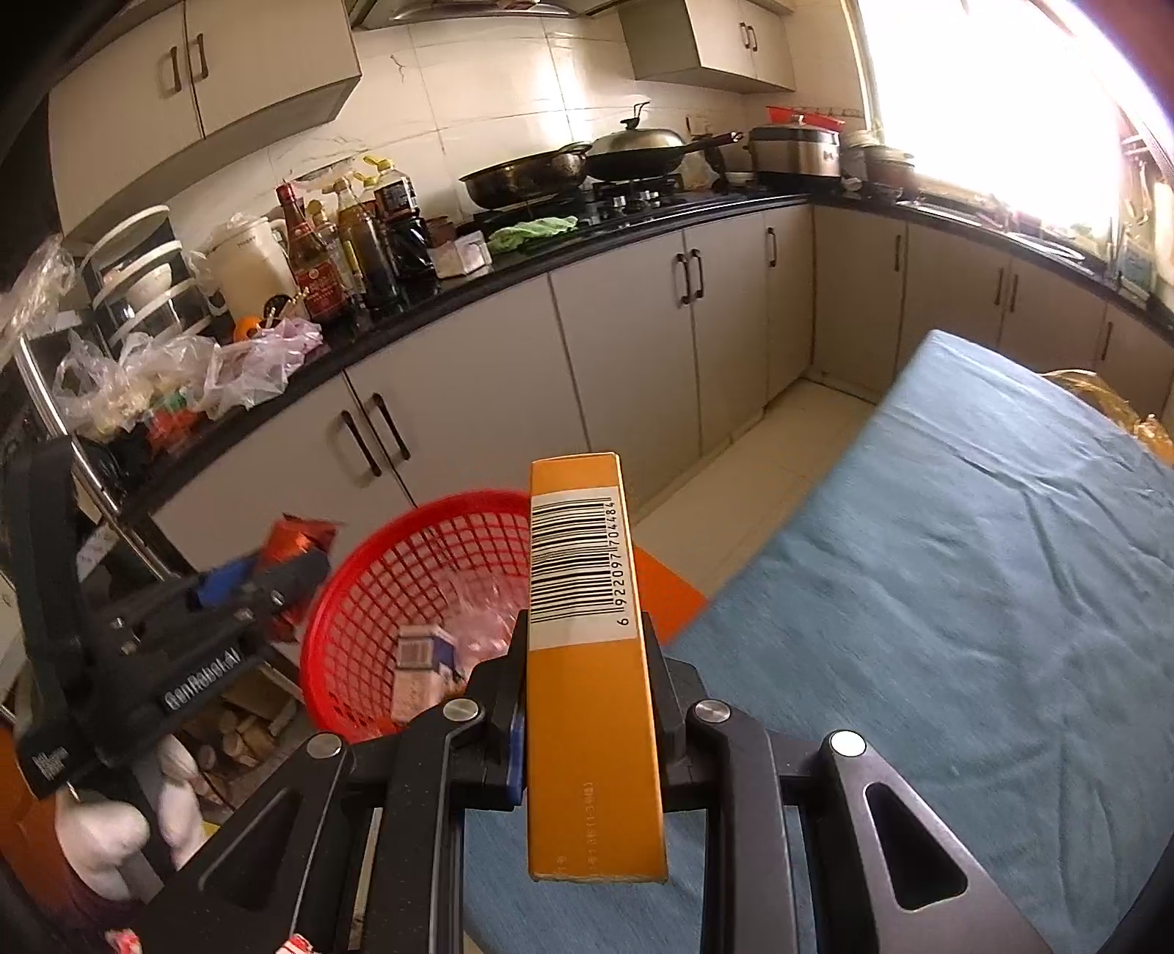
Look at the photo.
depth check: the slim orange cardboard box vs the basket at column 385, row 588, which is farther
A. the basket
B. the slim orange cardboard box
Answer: A.
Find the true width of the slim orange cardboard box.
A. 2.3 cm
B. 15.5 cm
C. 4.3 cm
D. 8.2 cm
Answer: A.
